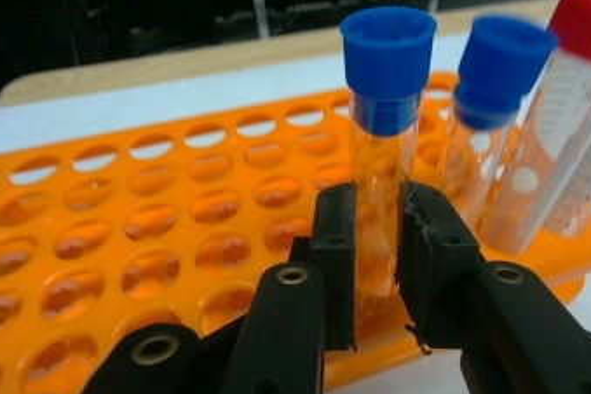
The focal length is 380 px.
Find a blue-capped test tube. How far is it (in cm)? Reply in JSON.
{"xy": [509, 47], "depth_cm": 6.8}
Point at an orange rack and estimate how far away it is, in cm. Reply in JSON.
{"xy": [135, 222], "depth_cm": 13.5}
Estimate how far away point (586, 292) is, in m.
0.164
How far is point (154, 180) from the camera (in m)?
0.150
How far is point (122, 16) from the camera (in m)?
1.620
